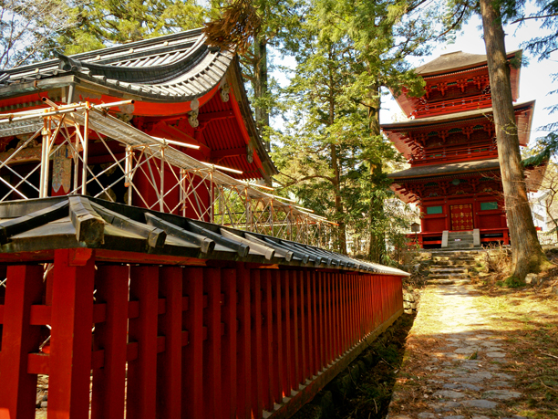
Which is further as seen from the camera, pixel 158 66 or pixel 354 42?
pixel 354 42

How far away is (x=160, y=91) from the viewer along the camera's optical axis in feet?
20.6

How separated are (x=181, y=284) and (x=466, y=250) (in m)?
19.0

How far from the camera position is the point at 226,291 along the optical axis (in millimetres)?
3014

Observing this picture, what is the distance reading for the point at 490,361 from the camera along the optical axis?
5489 mm

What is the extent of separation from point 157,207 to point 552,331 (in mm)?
7025

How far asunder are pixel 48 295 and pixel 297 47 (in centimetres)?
1647

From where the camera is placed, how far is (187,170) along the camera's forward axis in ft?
21.0

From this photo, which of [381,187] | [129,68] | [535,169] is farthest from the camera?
[535,169]

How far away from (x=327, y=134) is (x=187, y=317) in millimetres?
13428

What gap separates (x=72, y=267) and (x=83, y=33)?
1942cm

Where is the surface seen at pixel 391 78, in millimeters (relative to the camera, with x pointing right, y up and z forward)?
(4195, 4892, 15245)

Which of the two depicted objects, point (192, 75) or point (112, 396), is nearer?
point (112, 396)

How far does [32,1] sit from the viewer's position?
1809cm

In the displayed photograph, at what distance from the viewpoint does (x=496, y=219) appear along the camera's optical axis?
68.4 ft

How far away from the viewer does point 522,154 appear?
39.0m

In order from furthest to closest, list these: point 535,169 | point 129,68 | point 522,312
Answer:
point 535,169 > point 522,312 > point 129,68

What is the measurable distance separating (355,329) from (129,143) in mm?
4580

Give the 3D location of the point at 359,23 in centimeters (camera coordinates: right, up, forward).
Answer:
(271, 625, 1375)

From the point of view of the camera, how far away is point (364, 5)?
549 inches

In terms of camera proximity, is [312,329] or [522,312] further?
[522,312]

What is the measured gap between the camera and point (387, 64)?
15.1m

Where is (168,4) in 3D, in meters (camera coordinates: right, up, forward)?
(-5.15, 9.54, 19.04)
